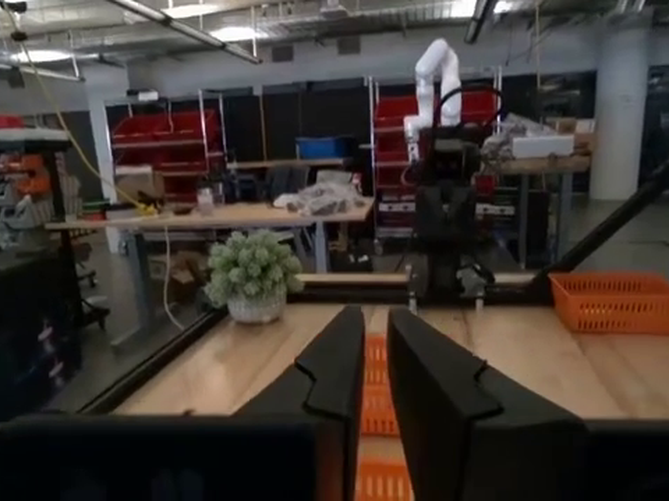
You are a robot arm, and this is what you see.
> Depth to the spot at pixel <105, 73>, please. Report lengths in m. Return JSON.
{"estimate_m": 4.902}
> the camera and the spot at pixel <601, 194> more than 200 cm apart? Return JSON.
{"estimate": true}
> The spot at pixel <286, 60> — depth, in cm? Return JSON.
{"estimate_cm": 482.3}
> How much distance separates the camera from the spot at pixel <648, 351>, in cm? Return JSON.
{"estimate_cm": 55.8}
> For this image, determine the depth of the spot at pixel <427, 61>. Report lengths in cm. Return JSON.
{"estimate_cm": 226.3}
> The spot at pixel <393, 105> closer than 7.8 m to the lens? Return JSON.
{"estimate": true}
